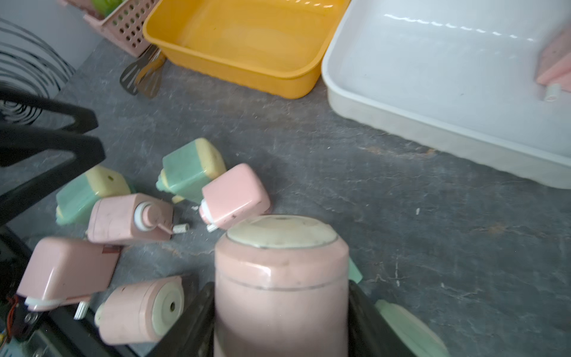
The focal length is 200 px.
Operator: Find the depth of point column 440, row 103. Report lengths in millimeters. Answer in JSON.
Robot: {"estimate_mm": 300}
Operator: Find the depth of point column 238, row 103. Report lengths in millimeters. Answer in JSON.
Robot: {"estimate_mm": 370}
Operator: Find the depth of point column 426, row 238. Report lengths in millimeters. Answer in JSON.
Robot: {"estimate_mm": 252}
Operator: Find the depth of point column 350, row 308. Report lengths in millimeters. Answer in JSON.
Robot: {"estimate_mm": 83}
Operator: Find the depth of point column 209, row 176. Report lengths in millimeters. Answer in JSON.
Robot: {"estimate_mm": 255}
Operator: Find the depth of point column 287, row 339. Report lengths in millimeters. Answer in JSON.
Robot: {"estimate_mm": 71}
